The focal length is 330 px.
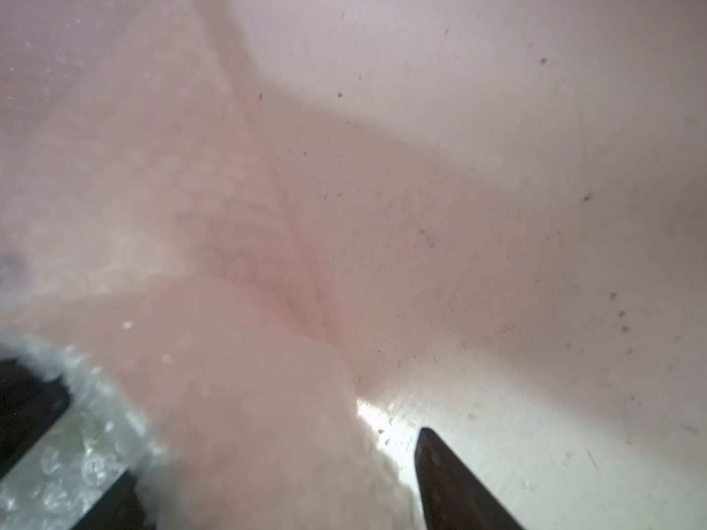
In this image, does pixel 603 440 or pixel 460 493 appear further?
pixel 603 440

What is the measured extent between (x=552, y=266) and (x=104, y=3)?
23.6 cm

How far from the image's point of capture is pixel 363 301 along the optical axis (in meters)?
0.146

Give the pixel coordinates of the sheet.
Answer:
(201, 274)

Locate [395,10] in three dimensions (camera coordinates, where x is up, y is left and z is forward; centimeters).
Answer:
(9.2, -1.5, 13.1)

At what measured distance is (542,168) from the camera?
0.427 ft

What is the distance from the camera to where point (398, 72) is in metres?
0.133

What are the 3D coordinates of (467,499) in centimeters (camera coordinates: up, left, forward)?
(-4.5, -2.3, 7.2)

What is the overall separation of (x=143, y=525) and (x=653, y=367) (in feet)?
0.540

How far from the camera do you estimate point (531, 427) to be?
0.465 ft

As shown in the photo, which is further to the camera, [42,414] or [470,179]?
[470,179]

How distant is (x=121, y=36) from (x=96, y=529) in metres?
0.194

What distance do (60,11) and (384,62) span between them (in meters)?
0.179

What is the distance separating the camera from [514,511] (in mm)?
147

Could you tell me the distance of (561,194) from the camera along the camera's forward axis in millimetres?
130

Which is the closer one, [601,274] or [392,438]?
[601,274]

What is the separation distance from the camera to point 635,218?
0.128 m

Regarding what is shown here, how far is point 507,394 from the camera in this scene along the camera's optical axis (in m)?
0.142
